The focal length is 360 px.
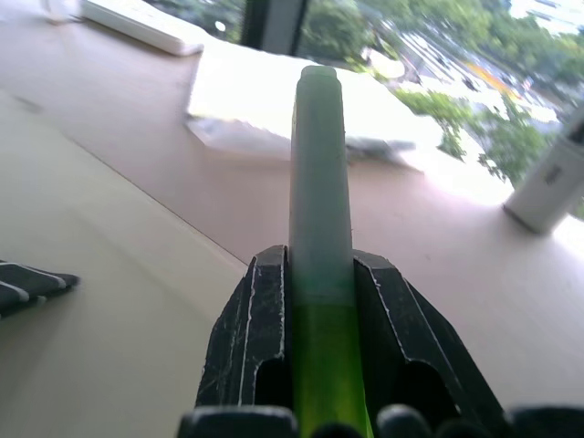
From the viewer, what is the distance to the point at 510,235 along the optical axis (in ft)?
1.335

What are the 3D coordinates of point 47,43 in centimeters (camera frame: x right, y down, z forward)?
(-32.3, -23.8, 48.1)

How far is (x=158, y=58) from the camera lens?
0.535 metres

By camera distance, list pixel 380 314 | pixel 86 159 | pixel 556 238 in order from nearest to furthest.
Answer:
pixel 380 314 → pixel 86 159 → pixel 556 238

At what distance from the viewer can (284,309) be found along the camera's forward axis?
0.067 metres

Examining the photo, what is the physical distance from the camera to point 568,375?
10.54 inches

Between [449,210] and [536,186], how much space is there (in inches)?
4.56

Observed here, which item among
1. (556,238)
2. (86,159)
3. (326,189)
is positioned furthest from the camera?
(556,238)

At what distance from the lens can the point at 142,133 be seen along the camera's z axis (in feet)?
1.216

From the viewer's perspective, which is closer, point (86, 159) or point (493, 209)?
point (86, 159)

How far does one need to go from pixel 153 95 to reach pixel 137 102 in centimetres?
3.1

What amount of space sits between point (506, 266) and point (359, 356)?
1.128ft

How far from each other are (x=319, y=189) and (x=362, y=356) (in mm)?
44

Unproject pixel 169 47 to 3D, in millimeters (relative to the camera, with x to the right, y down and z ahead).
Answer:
(-183, -267, 556)

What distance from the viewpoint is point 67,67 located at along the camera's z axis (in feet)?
1.447

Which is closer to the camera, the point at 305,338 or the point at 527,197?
the point at 305,338

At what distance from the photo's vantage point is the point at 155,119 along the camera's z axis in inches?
15.62

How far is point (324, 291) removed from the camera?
0.083 metres

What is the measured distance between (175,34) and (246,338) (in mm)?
602

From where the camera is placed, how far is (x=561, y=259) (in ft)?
1.294

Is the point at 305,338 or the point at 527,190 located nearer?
the point at 305,338

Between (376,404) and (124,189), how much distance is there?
287 mm

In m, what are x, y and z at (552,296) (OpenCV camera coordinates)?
(0.252, 0.073, 0.338)
